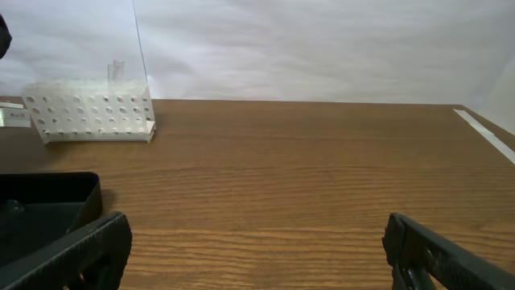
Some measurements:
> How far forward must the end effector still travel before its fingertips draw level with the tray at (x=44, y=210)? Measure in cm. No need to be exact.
17 centimetres
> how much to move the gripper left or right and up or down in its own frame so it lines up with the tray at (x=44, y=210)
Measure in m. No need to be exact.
0.26 metres left; 0.15 metres down
